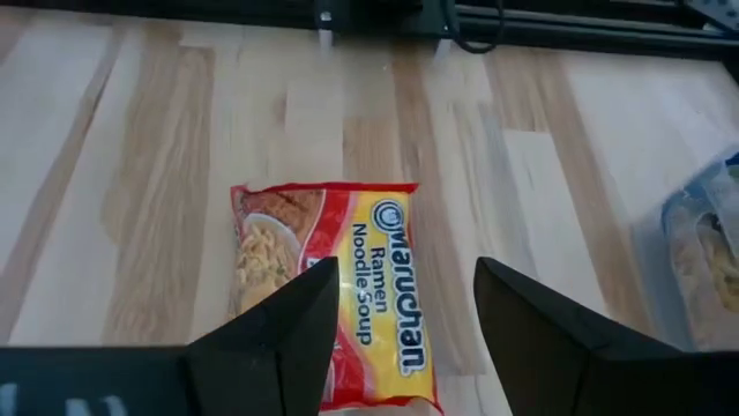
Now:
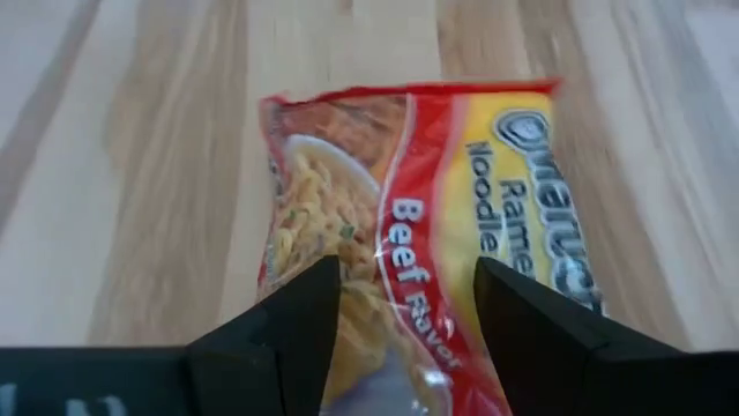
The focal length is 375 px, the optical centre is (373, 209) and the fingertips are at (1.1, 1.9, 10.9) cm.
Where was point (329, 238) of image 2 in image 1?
[270, 274]
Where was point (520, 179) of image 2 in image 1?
[383, 247]
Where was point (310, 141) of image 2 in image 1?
[261, 217]
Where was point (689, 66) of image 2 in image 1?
[500, 168]
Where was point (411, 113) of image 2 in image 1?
[324, 202]
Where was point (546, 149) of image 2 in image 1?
[400, 230]
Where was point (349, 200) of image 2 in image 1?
[284, 253]
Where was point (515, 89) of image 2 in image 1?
[387, 189]
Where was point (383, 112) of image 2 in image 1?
[307, 200]
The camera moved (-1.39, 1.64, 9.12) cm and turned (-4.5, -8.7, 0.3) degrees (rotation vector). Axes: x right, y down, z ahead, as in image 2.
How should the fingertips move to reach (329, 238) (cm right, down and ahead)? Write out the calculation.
Same point in image 1: (270, 274)
Lens distortion: small
With the camera's turn undone = (270, 274) rotated by (4.5, 8.7, -0.3) degrees = (330, 243)
Shift in y = 243 − 238 = 5 px, too small to triangulate
Depth by eye ≈ 11.5 cm
Right of the camera = (x − centre x) × depth ÷ focal length = (329 − 373) × 11.5 ÷ 375 = -1.3 cm
Down from the camera = (y − centre y) × depth ÷ focal length = (238 − 209) × 11.5 ÷ 375 = 0.9 cm
Offset = (right, down, depth) − fingertips = (-1.3, 0.9, 11.5) − (1.1, 1.9, 10.9) = (-2.4, -1.0, 0.6) cm
If I closed now, would that point be between the fingertips? maybe
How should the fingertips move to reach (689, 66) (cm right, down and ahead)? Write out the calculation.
Same point in image 1: (500, 168)
Lens distortion: small
With the camera's turn undone = (500, 168) rotated by (4.5, 8.7, -0.3) degrees = (569, 133)
Shift in x = 569 − 689 = -120 px
Pixels from centre = 569 − 373 = 196 px
Depth = (focal length × move right − pixels from centre × move ahead) ÷ shift = (375 × (-1.39) − 196 × 9.12) ÷ (-120) = (-521.25 − 1787.52) ÷ (-120) = -2308.77 ÷ (-120) = 19.2 cm
Right of the camera ≈ 16.5 cm
Down from the camera ≈ -7.4 cm
Offset = (right, down, depth) − fingertips = (16.5, -7.4, 19.2) − (1.1, 1.9, 10.9) = (15.4, -9.3, 8.3) cm
If I closed now, would that point be between the fingertips? no
